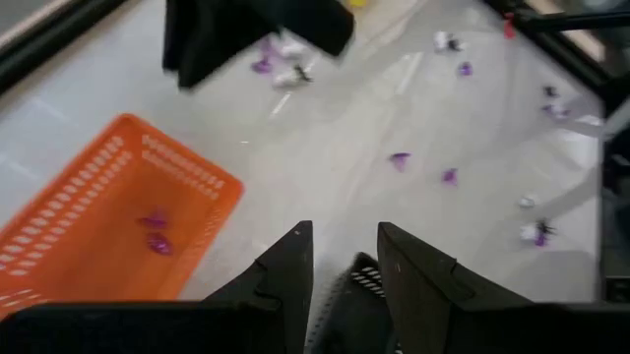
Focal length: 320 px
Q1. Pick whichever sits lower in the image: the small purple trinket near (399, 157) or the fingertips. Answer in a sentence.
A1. The fingertips are lower in the image.

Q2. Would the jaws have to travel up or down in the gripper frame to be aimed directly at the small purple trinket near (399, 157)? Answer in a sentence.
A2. To aim directly at the small purple trinket near (399, 157), the end effector must shift, in its own frame, down.

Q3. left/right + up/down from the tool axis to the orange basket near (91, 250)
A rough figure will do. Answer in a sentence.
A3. Adjust 20 cm to the left and 9 cm down.

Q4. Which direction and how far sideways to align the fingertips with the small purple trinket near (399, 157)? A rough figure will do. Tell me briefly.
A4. Roughly 9 cm to the right.

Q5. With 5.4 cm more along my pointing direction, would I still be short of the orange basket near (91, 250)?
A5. yes

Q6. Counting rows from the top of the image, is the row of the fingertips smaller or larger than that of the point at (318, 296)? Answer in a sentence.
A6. The row number is smaller for the fingertips.

